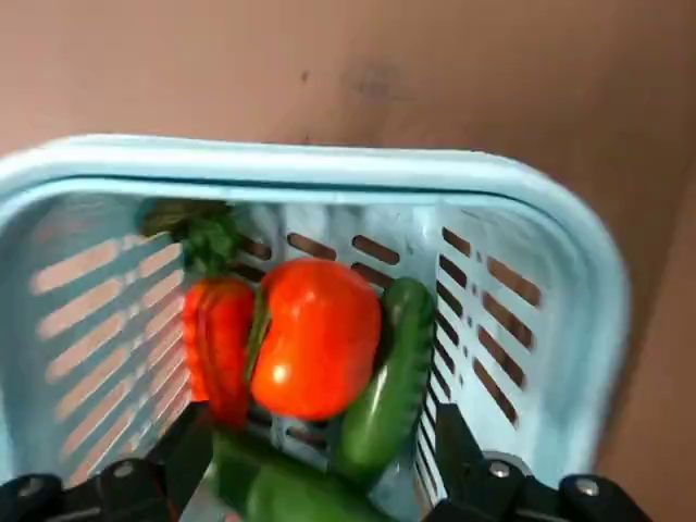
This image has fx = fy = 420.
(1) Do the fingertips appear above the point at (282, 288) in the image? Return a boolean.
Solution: false
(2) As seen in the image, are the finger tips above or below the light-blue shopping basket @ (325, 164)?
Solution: below
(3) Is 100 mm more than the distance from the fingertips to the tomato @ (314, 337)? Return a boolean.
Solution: true
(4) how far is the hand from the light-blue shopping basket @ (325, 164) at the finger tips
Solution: approximately 93 mm
